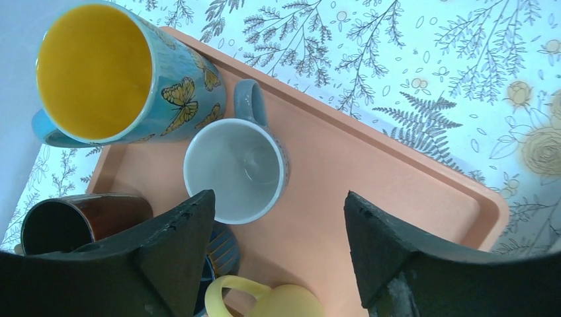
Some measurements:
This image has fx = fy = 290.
[INFO] the point at 123,116 observed depth: 0.209 m.
[INFO] the point at 188,155 / the pink tray near 370,177 distance: 0.157 m.
[INFO] the brown mug near 57,224 range from camera: 0.229 m.
[INFO] farther object (the point at 278,101 | the point at 188,155): The point at 278,101.
[INFO] nearer item, the point at 180,133 vs the point at 291,231: The point at 180,133.
[INFO] nearer item, the point at 432,261 vs the dark striped mug near 221,247: The point at 432,261.
[INFO] the pink tray near 370,177 depth: 0.254 m.
[INFO] the point at 415,173 observed depth: 0.246 m.
